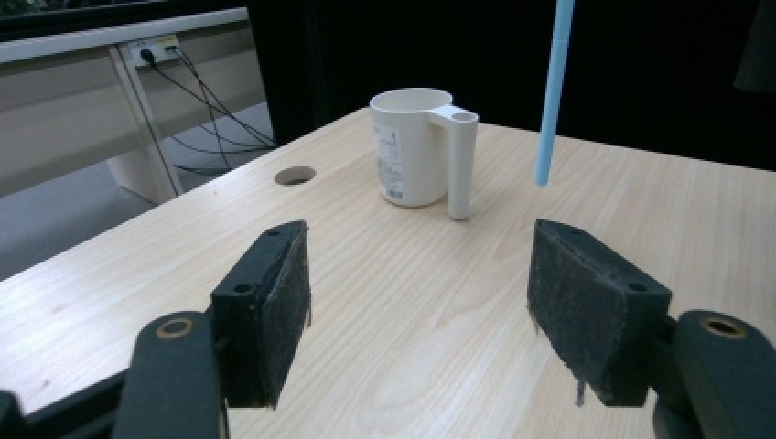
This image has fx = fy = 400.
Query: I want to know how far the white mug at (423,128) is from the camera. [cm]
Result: 34 cm
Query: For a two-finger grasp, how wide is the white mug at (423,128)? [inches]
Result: 3 in
